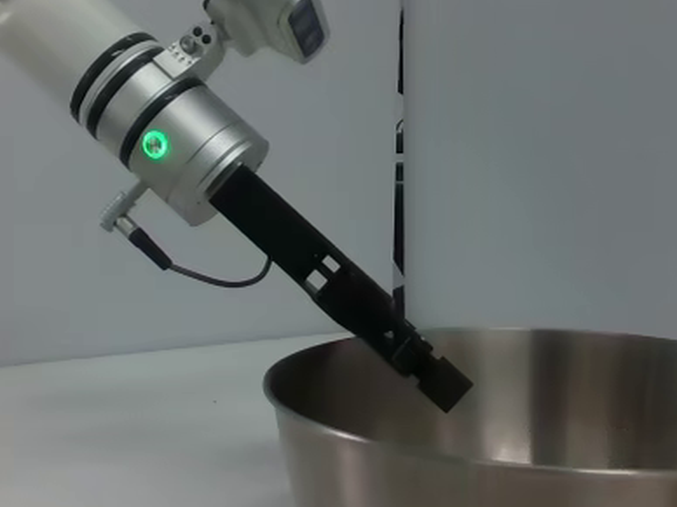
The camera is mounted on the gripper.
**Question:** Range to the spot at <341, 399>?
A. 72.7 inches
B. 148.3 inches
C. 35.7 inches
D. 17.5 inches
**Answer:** D.

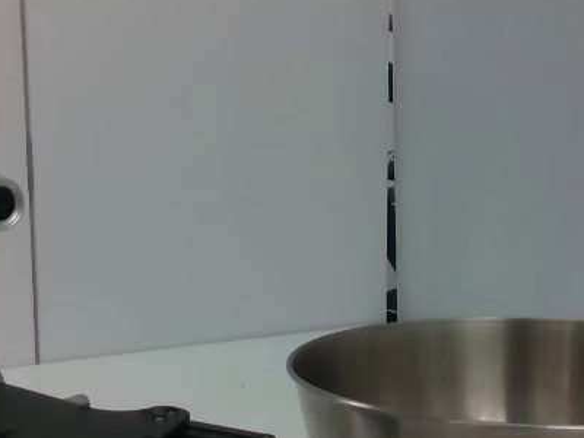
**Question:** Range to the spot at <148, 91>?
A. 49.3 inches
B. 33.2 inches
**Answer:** B.

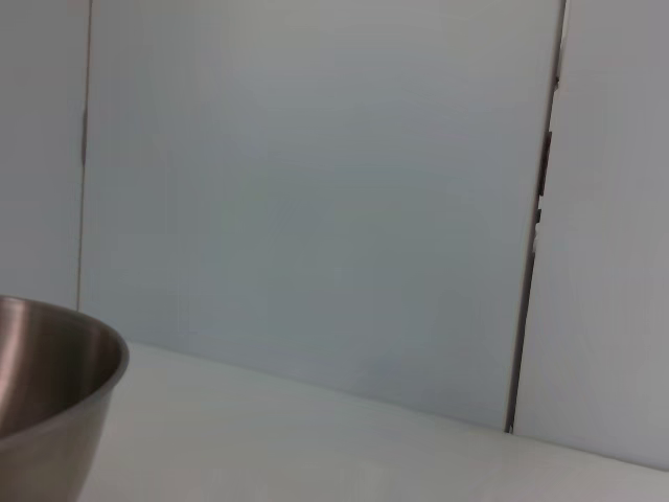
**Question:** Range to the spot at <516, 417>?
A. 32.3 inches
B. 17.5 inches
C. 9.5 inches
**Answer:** B.

